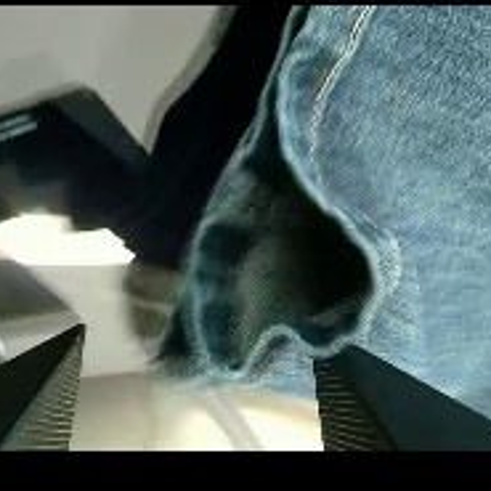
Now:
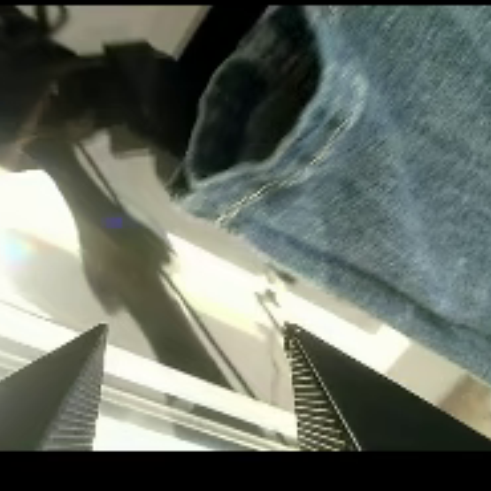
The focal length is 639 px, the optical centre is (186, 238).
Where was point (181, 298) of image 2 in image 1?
out of view
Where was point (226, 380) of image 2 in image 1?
out of view
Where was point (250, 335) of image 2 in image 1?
out of view
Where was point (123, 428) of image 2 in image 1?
out of view
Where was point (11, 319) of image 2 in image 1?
out of view
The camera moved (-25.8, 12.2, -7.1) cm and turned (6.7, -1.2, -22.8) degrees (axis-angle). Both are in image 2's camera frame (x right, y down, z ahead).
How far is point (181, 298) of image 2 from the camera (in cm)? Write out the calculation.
Same point in image 1: out of view, so can't triangulate
Depth ≈ 26.1 cm
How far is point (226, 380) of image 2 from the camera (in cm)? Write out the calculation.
Same point in image 1: out of view, so can't triangulate
Depth ≈ 28.9 cm
